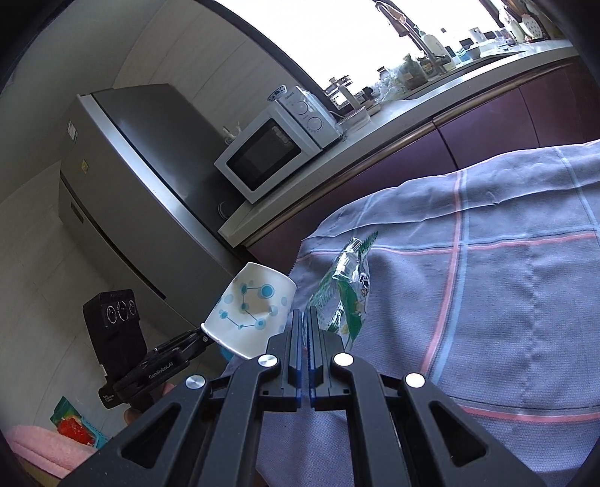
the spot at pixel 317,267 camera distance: 34.1 cm
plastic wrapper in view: yes
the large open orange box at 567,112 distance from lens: not in the image
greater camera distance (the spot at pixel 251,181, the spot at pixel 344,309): the spot at pixel 251,181
